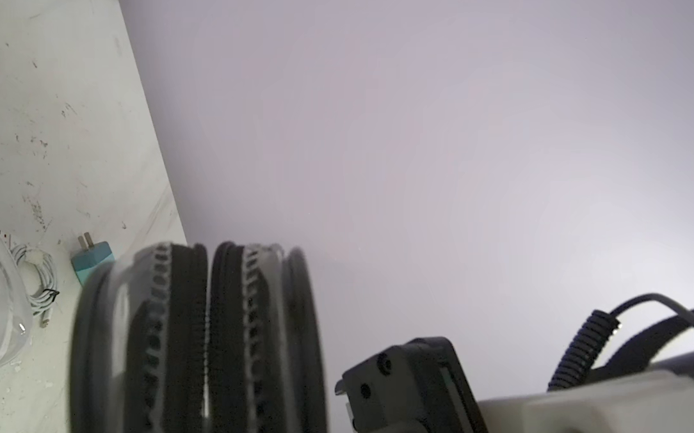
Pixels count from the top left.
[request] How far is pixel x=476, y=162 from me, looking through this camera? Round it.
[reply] 0.77 metres
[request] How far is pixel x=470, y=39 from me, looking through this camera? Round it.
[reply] 0.75 metres
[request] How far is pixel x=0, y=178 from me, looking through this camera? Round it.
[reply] 0.32 metres
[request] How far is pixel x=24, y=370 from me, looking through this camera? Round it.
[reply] 0.29 metres
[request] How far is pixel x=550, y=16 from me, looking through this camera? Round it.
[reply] 0.75 metres
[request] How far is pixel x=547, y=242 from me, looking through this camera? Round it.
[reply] 0.78 metres
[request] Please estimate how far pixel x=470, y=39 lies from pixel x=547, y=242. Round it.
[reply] 0.32 metres
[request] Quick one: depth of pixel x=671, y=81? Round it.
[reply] 0.76 metres
